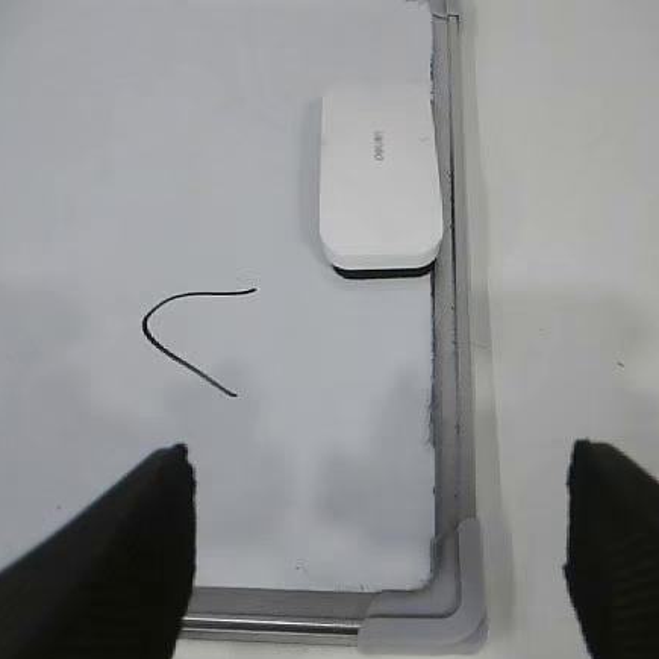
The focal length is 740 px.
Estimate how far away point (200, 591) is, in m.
0.291
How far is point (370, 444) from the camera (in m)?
0.325
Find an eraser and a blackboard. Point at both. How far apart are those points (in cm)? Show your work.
Eraser: pixel (379, 178), depth ≈ 40.4 cm
Blackboard: pixel (81, 168), depth ≈ 42.2 cm
Offset across the image ≈ 16.9 cm
Depth offset = 42.2 - 40.4 = 1.8 cm
Straight-line distance = √(offset across the image² + depth offset²) = √(16.9² + 1.8²) = 17.0 cm
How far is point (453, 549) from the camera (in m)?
0.295
